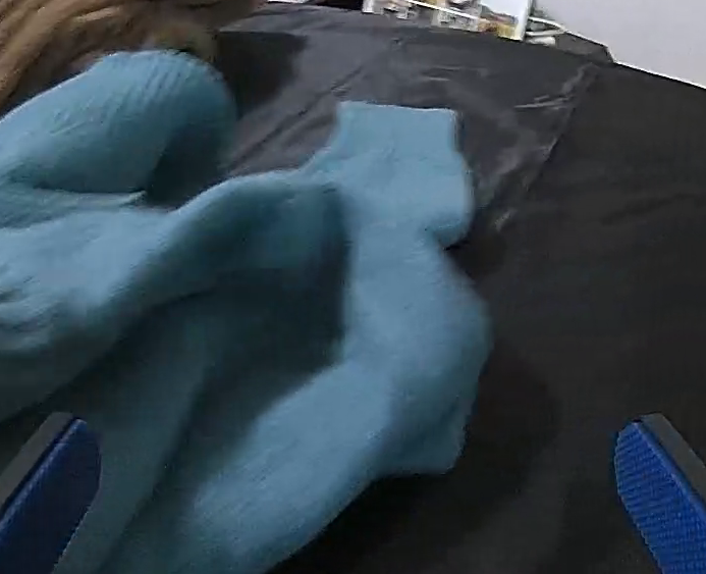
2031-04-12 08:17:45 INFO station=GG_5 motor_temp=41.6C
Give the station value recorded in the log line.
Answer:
The station value in the log line is GG_5.
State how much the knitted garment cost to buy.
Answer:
The photo can't show what the garment cost, so I can't tell.
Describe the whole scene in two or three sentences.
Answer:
A blue-teal knitted garment lies crumpled across a black, cloth-like surface, with two blue-padded gripper fingers showing at the lower corners. Something brown and hair-like is at the top left, and a pale area with some cluttered items is visible in the background at the top.
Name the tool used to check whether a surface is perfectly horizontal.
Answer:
A spirit level.
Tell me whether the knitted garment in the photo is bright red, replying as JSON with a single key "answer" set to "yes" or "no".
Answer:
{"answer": "no"}
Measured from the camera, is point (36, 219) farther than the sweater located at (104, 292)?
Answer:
yes
